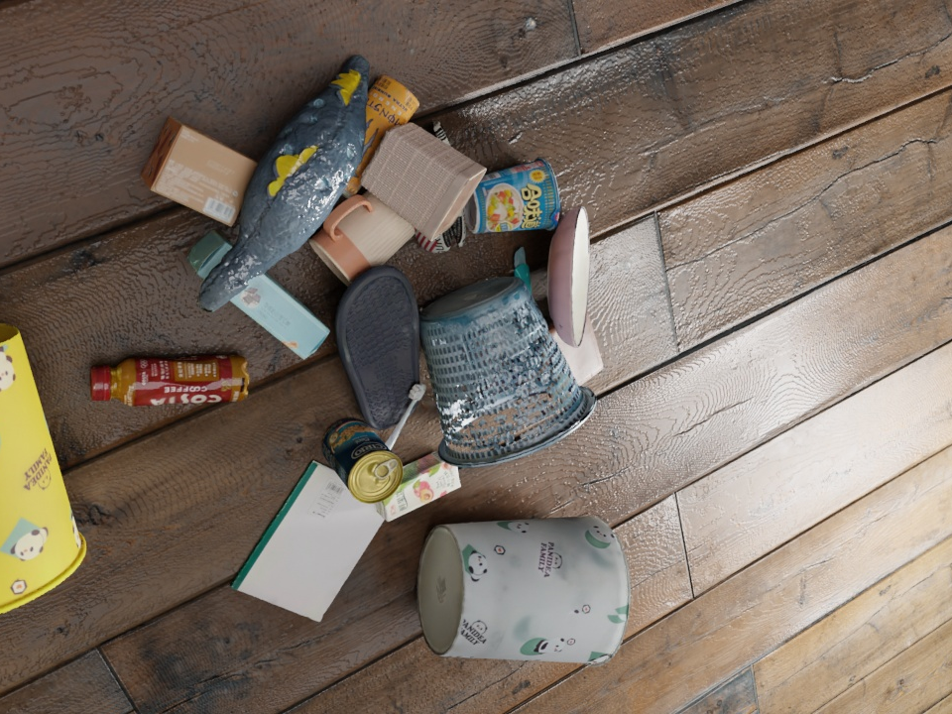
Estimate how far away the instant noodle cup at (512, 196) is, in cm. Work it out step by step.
Opposite edges: (465, 207), (560, 206)
Physical span ≈ 12.5 cm
Span in the image = √((560 - 465)² + (207 - 206)²) = 95 px
Focal length ≈ 910 px
Depth = focal length · physical span / span in the image = 910 · 12.5 / 95 = 119.7 cm
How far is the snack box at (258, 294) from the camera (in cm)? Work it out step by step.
Opposite edges: (196, 244), (319, 348)
Physical span ≈ 19.3 cm
Span in the image = √((319 - 196)² + (348 - 244)²) = 161 px
Depth = focal length · physical span / span in the image = 910 · 19.3 / 161 = 109.1 cm
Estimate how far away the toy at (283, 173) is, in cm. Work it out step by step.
Opposite edges: (369, 66), (202, 309)
Physical span ≈ 32.2 cm
Span in the image = √((369 - 202)² + (309 - 66)²) = 295 px
Depth = focal length · physical span / span in the image = 910 · 32.2 / 295 = 99.3 cm
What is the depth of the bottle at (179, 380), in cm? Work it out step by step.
Opposite edges: (91, 384), (249, 378)
Physical span ≈ 18.9 cm
Span in the image = √((249 - 91)² + (384 - 378)²) = 158 px
Depth = focal length · physical span / span in the image = 910 · 18.9 / 158 = 108.9 cm
